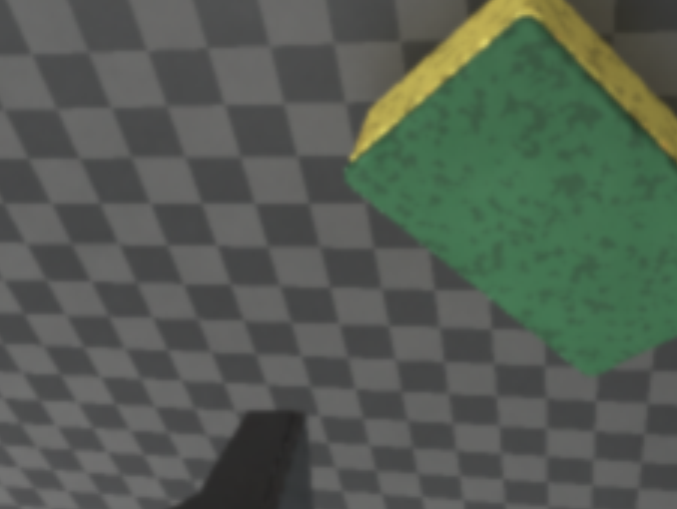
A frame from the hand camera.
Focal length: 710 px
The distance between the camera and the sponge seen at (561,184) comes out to 6.9 in.
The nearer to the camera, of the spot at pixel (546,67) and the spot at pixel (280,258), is the spot at pixel (546,67).
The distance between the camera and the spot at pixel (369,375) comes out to 11.9 in.
